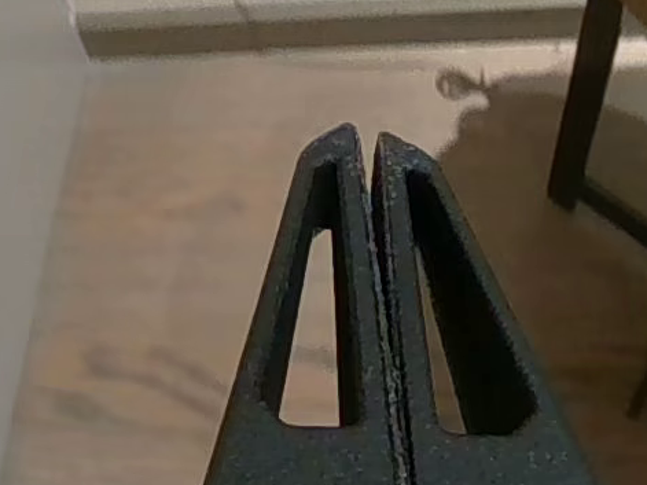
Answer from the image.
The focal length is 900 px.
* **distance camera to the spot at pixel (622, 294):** 83cm
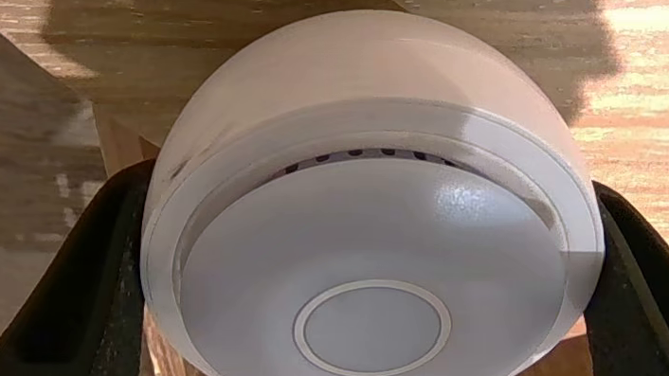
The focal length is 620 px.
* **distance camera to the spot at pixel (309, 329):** 11cm
